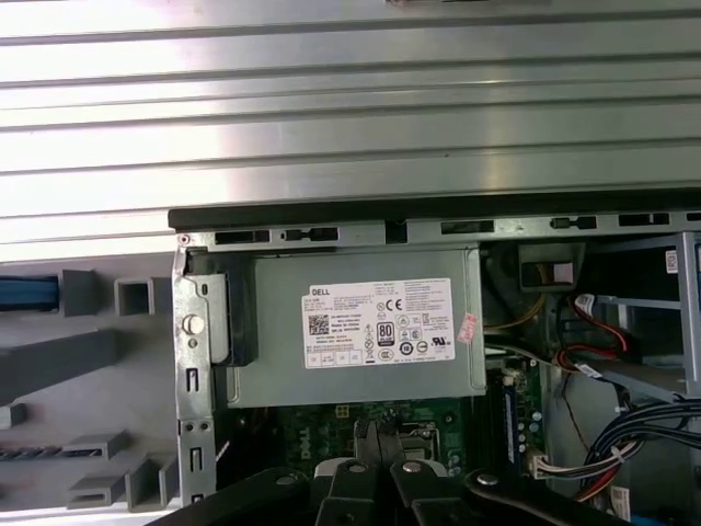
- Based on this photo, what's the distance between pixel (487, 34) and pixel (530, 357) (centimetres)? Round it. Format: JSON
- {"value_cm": 29}
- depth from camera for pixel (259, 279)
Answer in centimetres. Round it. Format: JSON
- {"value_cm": 22}
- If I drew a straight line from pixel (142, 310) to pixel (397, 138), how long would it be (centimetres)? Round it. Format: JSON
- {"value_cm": 26}
